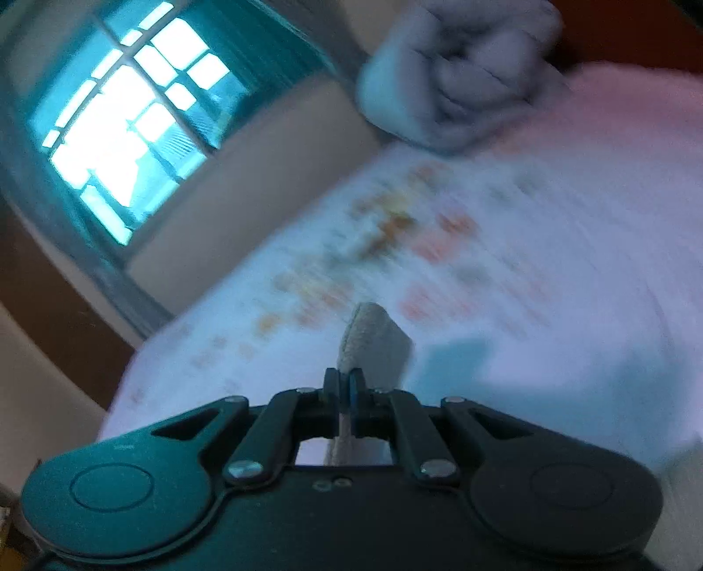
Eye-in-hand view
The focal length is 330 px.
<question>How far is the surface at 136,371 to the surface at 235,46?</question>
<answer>165.8cm</answer>
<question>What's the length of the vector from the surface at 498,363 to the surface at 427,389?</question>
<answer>6.8cm</answer>
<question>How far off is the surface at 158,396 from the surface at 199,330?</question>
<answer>24.9cm</answer>
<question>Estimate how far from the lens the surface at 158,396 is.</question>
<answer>77.3cm</answer>
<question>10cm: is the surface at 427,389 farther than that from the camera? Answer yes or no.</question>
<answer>yes</answer>
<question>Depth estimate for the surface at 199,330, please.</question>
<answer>93.9cm</answer>
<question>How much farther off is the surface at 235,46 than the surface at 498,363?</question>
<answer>100.3cm</answer>
